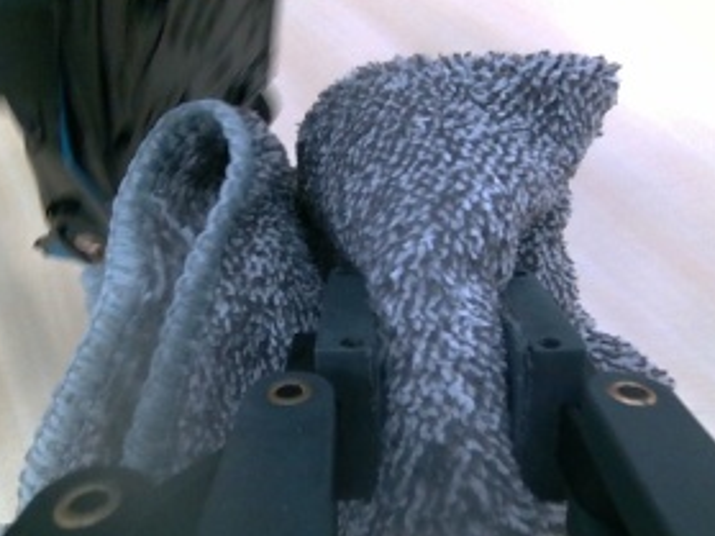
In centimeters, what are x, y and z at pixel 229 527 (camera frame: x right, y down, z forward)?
(-1.1, 2.3, 5.0)

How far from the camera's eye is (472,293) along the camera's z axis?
0.08 metres

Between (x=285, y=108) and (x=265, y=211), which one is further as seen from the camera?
(x=285, y=108)

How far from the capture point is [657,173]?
201 millimetres

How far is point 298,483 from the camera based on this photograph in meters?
0.05

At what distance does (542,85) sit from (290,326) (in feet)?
0.19

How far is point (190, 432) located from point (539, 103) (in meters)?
0.08

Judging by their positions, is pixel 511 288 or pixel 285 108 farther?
pixel 285 108

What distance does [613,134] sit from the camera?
214 millimetres

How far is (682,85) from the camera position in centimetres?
22.1

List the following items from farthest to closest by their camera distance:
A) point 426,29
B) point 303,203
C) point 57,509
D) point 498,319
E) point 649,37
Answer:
point 426,29
point 649,37
point 303,203
point 498,319
point 57,509

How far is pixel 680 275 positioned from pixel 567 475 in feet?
0.44

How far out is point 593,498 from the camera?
0.212ft

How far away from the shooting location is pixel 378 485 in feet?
0.24

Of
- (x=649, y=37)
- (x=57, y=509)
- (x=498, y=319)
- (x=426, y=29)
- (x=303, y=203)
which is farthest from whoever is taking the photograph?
(x=426, y=29)

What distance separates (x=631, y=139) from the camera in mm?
211

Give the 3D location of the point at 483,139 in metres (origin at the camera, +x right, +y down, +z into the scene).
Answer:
(0.020, -0.020, 0.089)

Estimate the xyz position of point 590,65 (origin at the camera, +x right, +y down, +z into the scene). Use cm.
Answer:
(3.9, -3.4, 9.2)

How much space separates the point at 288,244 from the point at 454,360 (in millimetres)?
35

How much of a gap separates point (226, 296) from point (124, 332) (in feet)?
0.06

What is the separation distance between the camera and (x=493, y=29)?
0.26 m

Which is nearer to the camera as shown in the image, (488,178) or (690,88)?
(488,178)

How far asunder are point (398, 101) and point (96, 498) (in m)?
0.07
